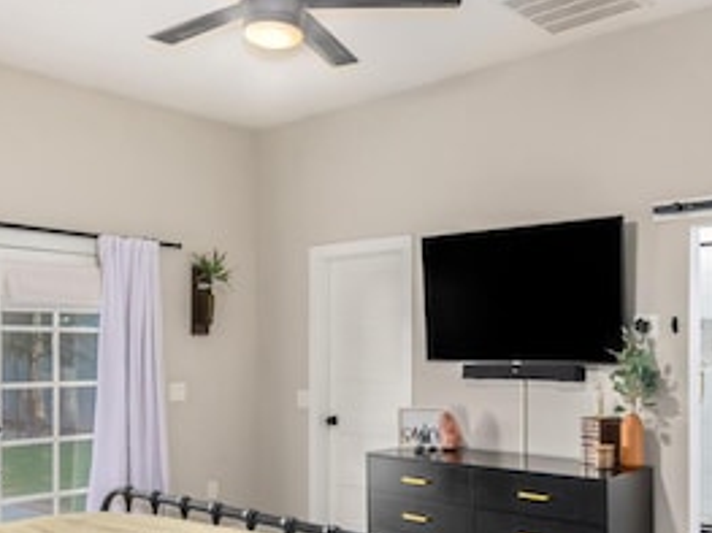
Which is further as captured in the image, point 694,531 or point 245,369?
point 245,369

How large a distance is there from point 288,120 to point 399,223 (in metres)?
1.25

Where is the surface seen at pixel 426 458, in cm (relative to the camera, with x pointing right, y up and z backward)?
(38, -103, -433)

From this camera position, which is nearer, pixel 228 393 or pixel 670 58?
pixel 670 58

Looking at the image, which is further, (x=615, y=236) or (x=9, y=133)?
(x=9, y=133)

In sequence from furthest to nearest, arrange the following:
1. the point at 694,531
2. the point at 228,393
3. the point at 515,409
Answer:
the point at 228,393, the point at 515,409, the point at 694,531

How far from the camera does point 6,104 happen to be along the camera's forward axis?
4.90 m

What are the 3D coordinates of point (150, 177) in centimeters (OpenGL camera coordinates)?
(-131, 55, -551)

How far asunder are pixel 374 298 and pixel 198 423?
147 centimetres

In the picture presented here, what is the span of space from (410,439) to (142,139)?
8.40ft

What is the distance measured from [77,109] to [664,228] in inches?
136

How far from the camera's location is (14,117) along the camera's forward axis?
493 centimetres

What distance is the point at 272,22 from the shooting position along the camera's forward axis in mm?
2902

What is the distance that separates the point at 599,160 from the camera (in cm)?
431

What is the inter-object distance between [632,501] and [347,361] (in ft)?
7.38

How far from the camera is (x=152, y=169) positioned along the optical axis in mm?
5534

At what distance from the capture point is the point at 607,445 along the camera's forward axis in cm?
391

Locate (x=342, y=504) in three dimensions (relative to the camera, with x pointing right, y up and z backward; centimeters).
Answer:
(-9, -161, -546)

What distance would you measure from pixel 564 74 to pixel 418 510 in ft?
7.96

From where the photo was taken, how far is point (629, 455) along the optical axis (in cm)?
390

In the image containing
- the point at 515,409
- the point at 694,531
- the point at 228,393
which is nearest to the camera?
the point at 694,531

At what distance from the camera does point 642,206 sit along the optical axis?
162 inches

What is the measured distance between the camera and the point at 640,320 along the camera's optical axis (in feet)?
13.2
